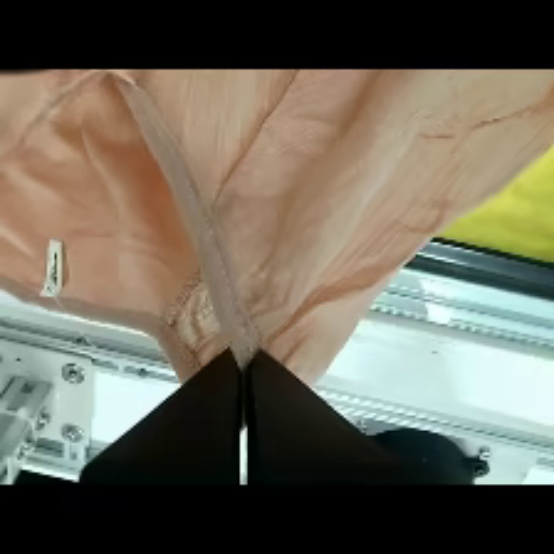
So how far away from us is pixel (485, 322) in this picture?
42.3 centimetres
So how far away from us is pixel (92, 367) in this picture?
49.6 centimetres
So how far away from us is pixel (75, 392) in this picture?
51.4 centimetres
